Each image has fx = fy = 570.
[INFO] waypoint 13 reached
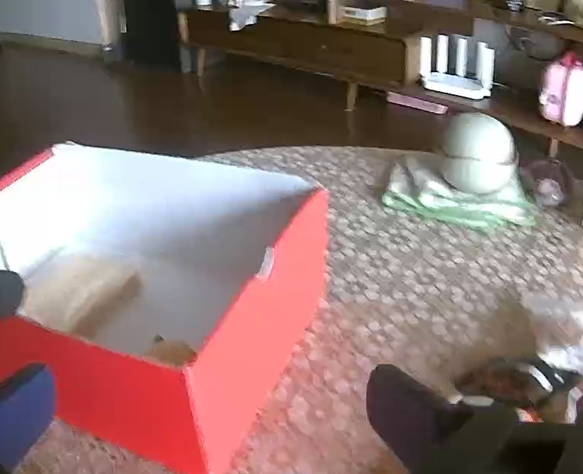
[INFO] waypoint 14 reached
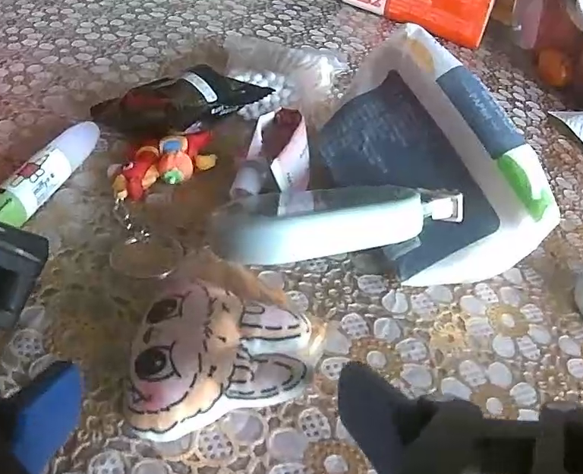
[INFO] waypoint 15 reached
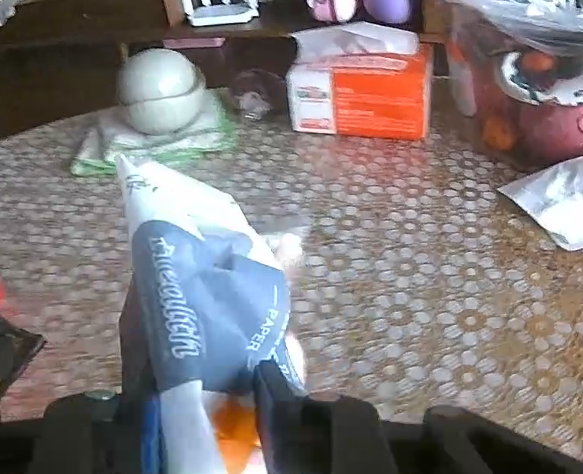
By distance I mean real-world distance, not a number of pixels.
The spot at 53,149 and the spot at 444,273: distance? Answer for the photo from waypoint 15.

It comes to 0.443 m.

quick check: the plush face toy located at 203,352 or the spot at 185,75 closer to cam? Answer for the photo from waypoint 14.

The plush face toy located at 203,352 is nearer.

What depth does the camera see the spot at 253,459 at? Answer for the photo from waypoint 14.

That's 0.158 m.

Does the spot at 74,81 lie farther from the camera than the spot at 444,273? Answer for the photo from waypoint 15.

yes

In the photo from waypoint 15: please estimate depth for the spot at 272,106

Its depth is about 0.571 m.

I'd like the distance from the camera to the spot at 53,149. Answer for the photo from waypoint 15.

0.591 m from the camera.

